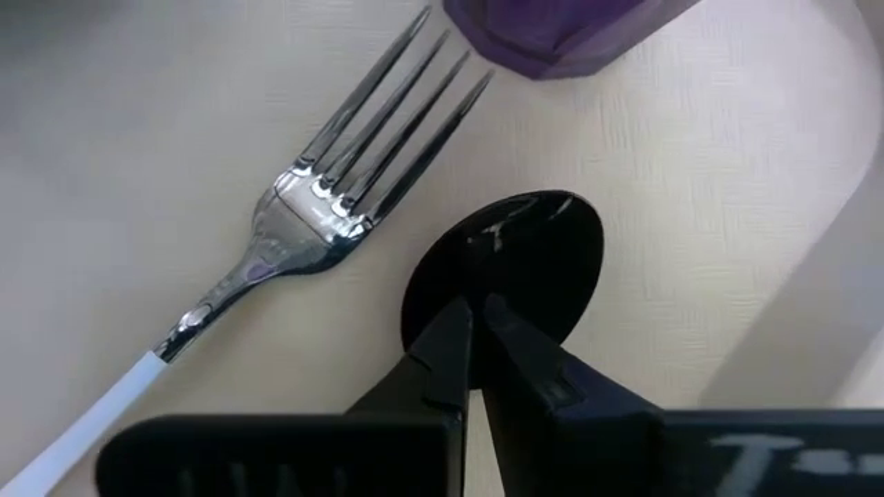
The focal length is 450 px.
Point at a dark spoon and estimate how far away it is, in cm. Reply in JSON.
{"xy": [518, 262], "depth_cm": 10.8}
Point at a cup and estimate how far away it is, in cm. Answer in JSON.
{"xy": [554, 33], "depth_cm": 10.0}
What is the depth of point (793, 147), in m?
0.129
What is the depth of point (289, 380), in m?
0.105
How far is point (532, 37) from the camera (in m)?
0.104
